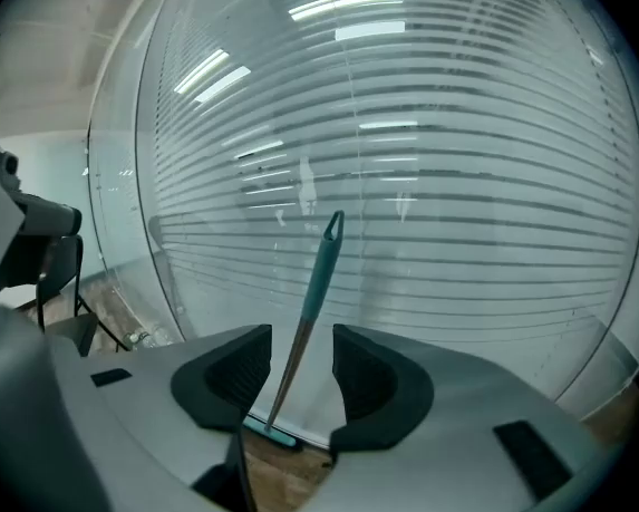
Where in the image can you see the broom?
(313, 296)

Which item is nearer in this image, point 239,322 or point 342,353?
point 342,353

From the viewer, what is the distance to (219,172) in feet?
0.77

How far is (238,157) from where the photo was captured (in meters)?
0.22

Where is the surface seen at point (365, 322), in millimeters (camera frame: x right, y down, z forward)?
(67, 98, 238)

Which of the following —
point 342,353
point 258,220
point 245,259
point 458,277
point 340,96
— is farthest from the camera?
point 245,259

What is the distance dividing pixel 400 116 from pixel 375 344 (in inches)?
8.14

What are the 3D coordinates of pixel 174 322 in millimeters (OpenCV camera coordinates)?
(-497, 247, 452)

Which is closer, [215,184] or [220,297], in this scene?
[215,184]

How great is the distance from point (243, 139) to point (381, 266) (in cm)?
26.4

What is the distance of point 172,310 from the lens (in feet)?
1.44

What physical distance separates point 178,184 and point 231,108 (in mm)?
210

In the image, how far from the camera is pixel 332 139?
169mm

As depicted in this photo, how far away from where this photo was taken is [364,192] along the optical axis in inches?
7.13

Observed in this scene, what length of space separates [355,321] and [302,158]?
23.6 centimetres

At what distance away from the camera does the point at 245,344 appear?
7.1cm

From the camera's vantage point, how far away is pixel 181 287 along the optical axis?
16.06 inches

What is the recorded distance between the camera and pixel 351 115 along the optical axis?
15.2 centimetres
